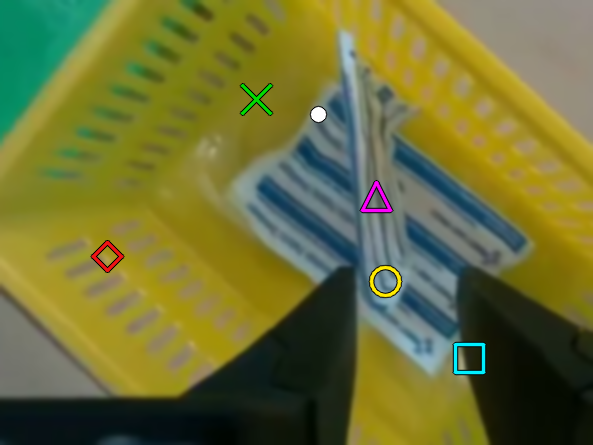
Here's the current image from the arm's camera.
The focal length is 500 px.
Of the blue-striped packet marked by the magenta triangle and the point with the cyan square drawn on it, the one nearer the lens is the point with the cyan square drawn on it.
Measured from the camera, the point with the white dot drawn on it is 6 inches away.
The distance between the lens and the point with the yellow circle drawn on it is 6 inches.
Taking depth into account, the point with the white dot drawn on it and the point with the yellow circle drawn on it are 2 inches apart.
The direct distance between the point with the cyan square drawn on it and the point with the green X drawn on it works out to 4 inches.
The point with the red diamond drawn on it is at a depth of 6 inches.
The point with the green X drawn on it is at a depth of 7 inches.
